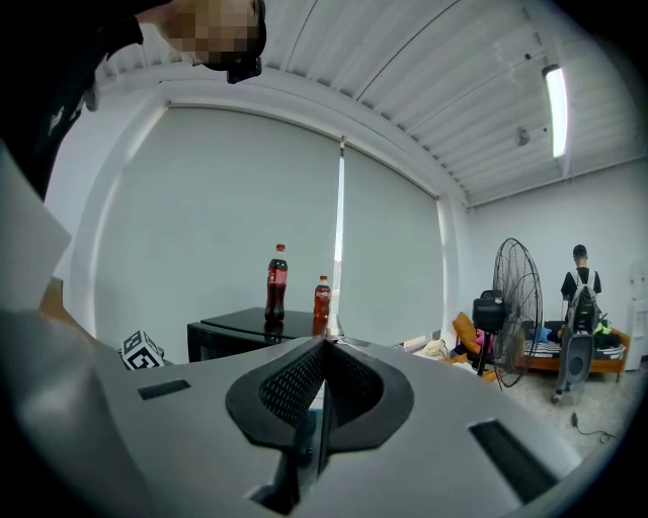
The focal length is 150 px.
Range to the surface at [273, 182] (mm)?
952 mm
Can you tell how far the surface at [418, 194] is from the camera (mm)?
1735 mm
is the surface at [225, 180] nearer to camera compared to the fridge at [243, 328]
No
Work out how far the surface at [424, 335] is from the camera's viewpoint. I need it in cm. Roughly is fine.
148 cm
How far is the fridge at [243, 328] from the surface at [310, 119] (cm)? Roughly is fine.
158 cm
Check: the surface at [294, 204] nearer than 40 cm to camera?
No
